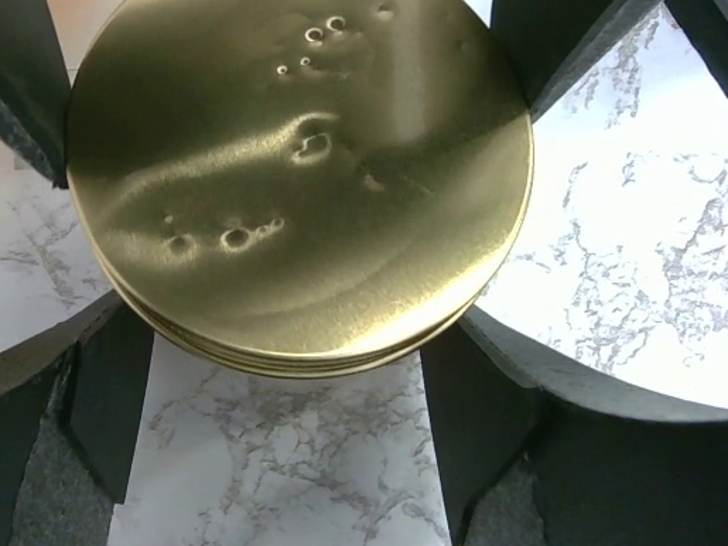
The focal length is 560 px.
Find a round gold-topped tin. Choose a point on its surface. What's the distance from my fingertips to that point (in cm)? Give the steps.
Where the fingertips would meet: at (286, 292), depth ≈ 14.9 cm
Round gold-topped tin: at (301, 128), depth ≈ 9.4 cm
Ahead = object depth - fingertip depth = 9.4 - 14.9 = -5.5 cm
Right of the fingertips ≈ 0.3 cm
Down from the fingertips ≈ -3.5 cm
Distance = sqrt(ahead^2 + right^2 + down^2) = sqrt((-5.5)^2 + 0.3^2 + (-3.5)^2) = 6.5 cm
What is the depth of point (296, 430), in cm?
14.8
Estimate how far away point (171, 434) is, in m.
0.146
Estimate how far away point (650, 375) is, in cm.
15.6
